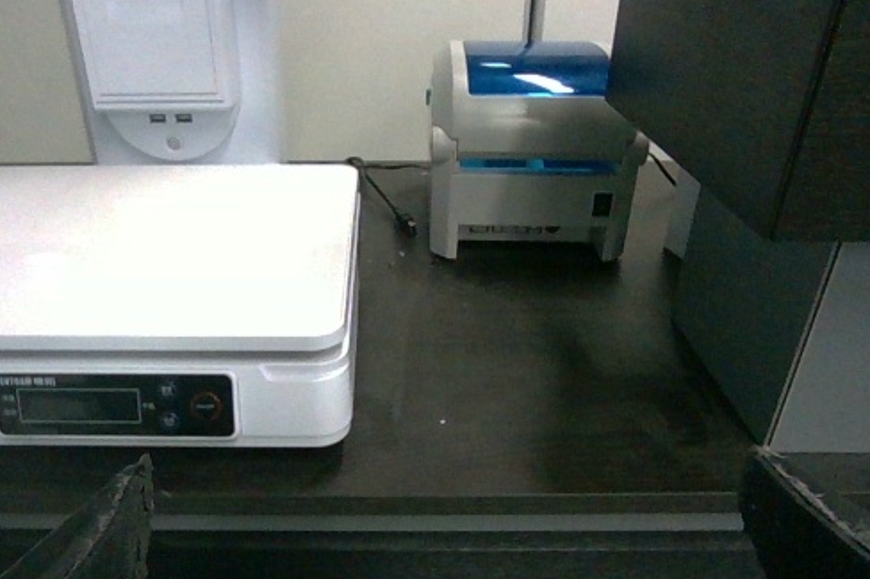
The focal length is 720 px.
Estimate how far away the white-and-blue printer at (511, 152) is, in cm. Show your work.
Real size ~ 18.5 cm
Endpoints: (430, 152), (648, 152)
Apparent size = 648 - 430 = 218 px
Distance from the camera = focal length * real size / apparent size = 720 * 18.5 / 218 = 61.1 cm
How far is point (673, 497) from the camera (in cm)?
40.2
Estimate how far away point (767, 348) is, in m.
0.416
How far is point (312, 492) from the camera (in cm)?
40.2
